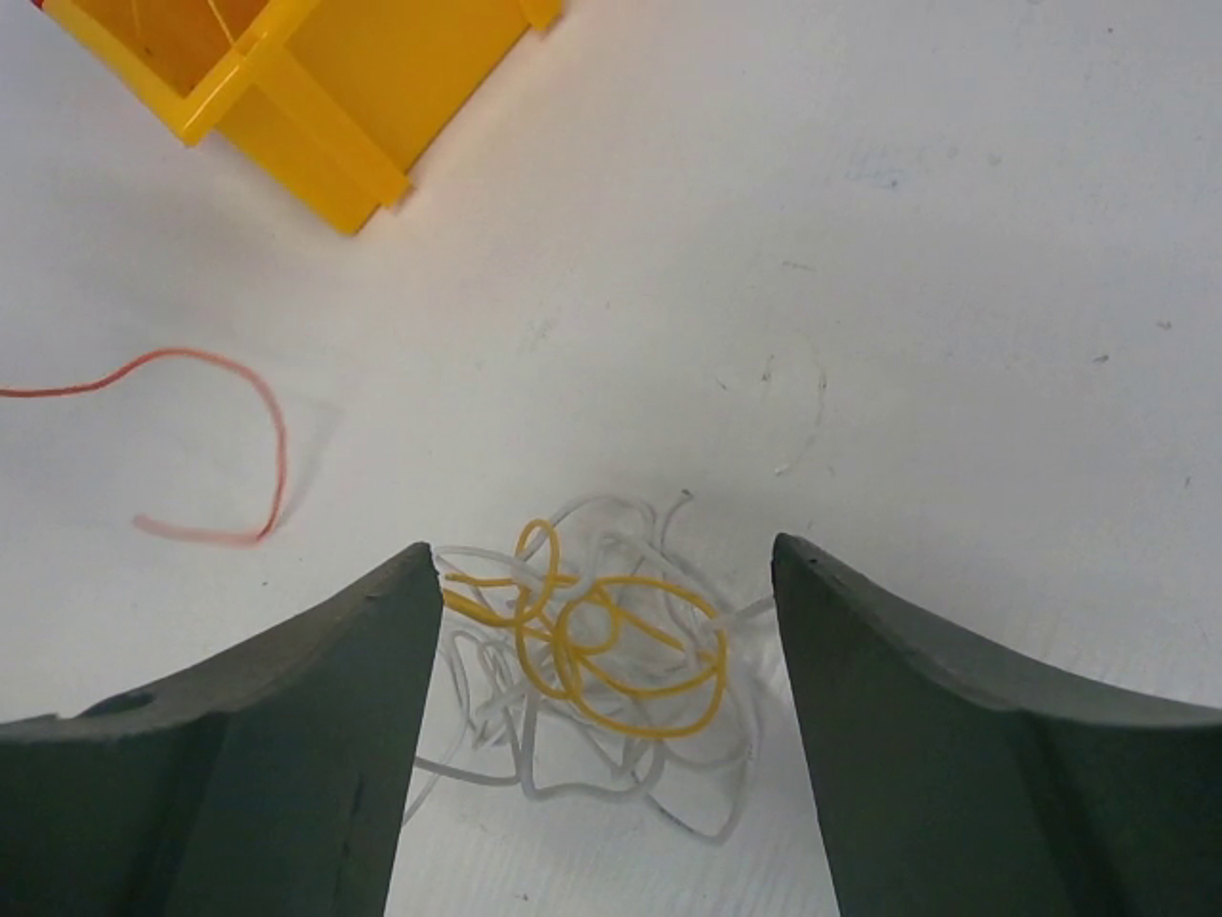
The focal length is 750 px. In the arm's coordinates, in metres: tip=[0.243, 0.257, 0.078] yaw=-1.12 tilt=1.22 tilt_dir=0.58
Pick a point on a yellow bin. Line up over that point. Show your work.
Yellow bin: pixel (333, 90)
Where the gripper would land: (693, 600)
Offset right in the image ≈ -0.101 m
Offset up in the image ≈ 0.164 m
Image right, in the arm's axes = (cos(yaw), sin(yaw)) = (cos(-1.12), sin(-1.12)) = (0.436, -0.900)
Image up, in the arm's axes = (-sin(yaw), cos(yaw)) = (0.900, 0.436)
Move = offset right * image right + offset up * image up = -0.101 * (0.436, -0.900) + 0.164 * (0.900, 0.436) = (0.104, 0.162) m
New position = tip + move = (0.243, 0.257) + (0.104, 0.162) = (0.347, 0.419) m
Length of the move = sqrt(0.104^2 + 0.162^2) = 0.193 m
Lined up before the move (within 0.02 m)? 0.193 >= 0.02, so no
